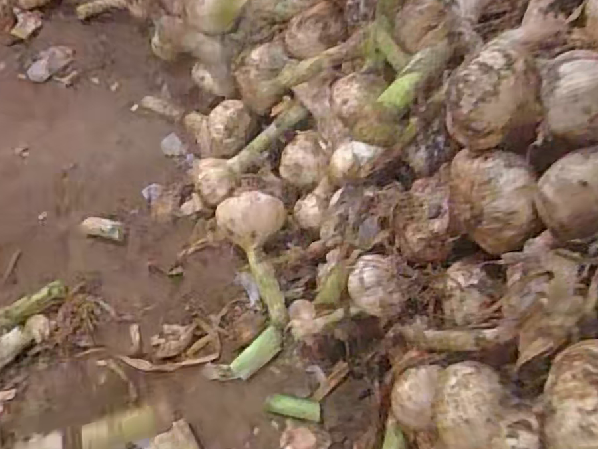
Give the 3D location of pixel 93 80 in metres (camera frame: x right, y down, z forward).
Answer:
(-0.204, -0.143, 0.519)

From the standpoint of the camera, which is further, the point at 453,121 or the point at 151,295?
the point at 151,295

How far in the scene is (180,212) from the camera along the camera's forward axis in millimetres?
459

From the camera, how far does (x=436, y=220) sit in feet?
1.03

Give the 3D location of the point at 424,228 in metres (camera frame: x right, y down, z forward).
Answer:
(0.076, 0.002, 0.316)

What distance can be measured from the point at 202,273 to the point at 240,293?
37 mm

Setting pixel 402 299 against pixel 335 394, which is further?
pixel 335 394

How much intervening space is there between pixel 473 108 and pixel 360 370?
0.717 ft

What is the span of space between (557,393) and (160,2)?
46.2cm

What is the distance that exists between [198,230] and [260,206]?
0.08 m

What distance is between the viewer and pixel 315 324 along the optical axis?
372mm

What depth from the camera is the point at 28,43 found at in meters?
0.53

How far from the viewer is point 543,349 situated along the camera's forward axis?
0.22 meters

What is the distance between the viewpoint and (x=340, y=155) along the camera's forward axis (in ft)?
1.25

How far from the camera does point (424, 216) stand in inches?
12.72

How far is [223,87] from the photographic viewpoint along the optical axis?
475mm

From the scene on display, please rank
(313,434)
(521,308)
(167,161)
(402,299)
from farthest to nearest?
(167,161) → (313,434) → (402,299) → (521,308)

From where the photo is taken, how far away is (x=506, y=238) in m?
0.28

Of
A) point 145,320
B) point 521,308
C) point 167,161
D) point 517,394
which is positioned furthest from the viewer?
point 167,161

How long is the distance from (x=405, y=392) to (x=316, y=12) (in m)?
0.29

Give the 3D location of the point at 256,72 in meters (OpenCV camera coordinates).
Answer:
(-0.036, -0.130, 0.448)

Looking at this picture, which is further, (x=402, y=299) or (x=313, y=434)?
(x=313, y=434)

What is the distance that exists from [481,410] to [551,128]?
135 mm
